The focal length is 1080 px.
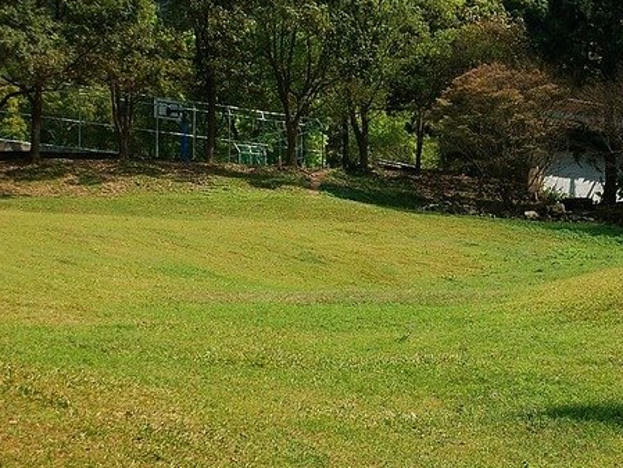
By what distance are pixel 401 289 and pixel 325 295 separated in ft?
9.11

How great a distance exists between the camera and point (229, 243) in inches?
1007

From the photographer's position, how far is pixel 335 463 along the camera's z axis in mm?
9277

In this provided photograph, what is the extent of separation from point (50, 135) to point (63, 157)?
1.85 m

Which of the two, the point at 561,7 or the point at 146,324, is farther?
the point at 561,7

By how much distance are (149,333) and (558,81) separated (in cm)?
2741

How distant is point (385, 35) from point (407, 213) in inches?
336

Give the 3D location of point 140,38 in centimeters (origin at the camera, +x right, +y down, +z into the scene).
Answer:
(-467, -537, 2973)

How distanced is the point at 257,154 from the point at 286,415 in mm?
31131

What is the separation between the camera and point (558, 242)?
3184 cm

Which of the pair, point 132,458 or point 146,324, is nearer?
point 132,458

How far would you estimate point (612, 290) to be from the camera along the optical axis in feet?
60.4

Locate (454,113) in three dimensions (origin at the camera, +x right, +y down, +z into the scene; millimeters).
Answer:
(5361, -4529, 40177)

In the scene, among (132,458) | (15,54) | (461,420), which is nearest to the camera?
(132,458)

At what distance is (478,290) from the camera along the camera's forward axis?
73.6ft

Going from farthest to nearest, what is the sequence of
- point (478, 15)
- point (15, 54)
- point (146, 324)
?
1. point (478, 15)
2. point (15, 54)
3. point (146, 324)

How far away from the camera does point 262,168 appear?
3766 cm

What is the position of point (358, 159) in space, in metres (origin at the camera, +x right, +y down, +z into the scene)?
(2.12, -3.36, 48.26)

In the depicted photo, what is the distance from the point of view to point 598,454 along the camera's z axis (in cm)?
978

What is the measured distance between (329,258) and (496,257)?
519cm

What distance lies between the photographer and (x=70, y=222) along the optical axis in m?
23.9

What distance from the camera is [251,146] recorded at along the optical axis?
41282mm

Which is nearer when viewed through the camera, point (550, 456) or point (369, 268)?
point (550, 456)
